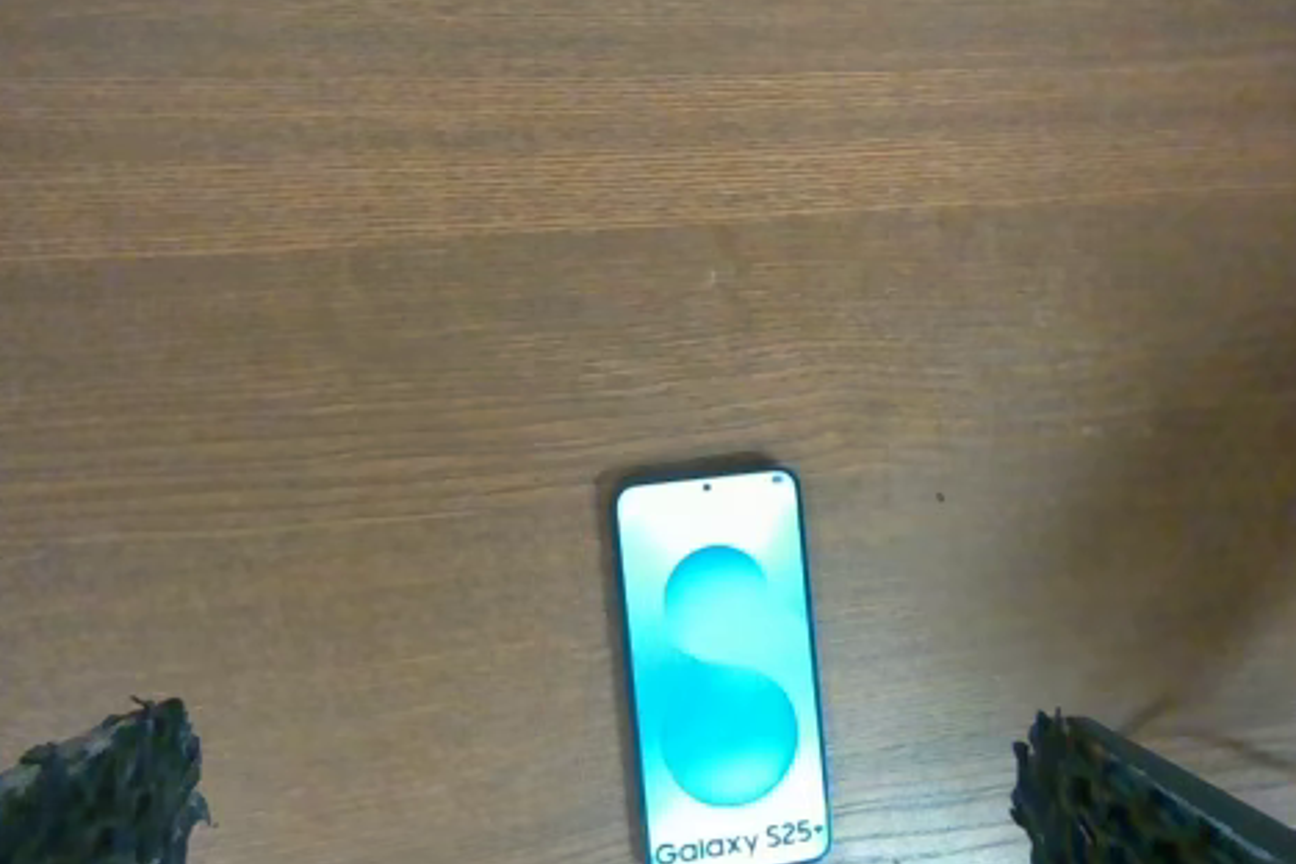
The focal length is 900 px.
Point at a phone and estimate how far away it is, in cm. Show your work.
Position in the image: (713, 544)
Opposite edges: (632, 685), (814, 666)
Size in pixels = √((814 − 632)² + (685 − 666)²) = 183 px
Actual size ≈ 7.3 cm
Depth = focal length × actual size / size in pixels = 900 × 7.3 / 183 = 35.9 cm
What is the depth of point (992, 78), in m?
0.39
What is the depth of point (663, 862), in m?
0.35
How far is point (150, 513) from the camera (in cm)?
32.7
